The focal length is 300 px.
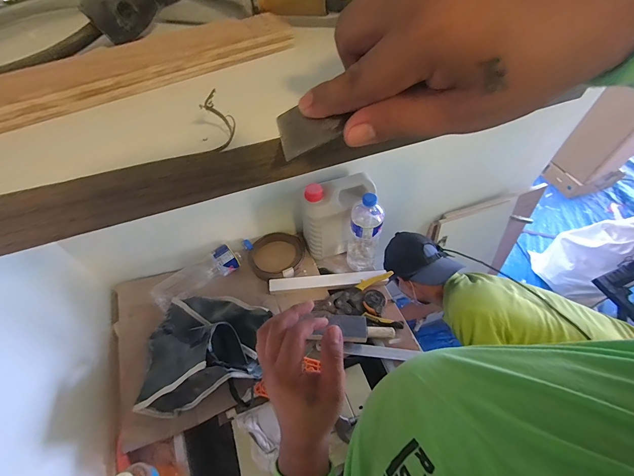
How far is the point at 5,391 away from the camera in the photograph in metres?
0.469

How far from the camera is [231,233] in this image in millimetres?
853

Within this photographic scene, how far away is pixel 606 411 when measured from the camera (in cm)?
18.4

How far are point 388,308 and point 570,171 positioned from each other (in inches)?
88.09

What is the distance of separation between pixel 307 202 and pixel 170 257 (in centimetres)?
43.5

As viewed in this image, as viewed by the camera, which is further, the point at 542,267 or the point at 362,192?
the point at 542,267

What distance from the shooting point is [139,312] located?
0.765 m

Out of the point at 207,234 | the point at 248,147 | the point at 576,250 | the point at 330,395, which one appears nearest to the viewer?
the point at 248,147

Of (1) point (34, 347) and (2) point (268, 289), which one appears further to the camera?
(2) point (268, 289)

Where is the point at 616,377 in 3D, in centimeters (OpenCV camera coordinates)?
(20.2, 9.4, 20.5)

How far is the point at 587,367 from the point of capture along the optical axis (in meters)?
0.227

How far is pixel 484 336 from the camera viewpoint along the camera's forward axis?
0.716m

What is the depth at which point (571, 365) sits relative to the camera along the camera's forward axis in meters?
0.237

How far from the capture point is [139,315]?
0.762 metres

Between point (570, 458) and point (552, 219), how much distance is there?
8.096 feet

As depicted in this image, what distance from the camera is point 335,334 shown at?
31.7 centimetres

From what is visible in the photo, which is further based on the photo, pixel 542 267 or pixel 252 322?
pixel 542 267

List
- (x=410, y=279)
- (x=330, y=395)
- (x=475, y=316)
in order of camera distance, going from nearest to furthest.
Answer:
1. (x=330, y=395)
2. (x=475, y=316)
3. (x=410, y=279)

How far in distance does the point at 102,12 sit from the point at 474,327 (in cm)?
83.2

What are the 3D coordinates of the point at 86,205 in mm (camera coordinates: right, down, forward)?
(-135, -19, 178)

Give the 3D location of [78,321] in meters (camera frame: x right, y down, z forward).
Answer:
(-0.517, 0.181, 0.659)

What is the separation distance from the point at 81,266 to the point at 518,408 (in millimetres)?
866

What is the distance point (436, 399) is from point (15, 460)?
59.6 centimetres
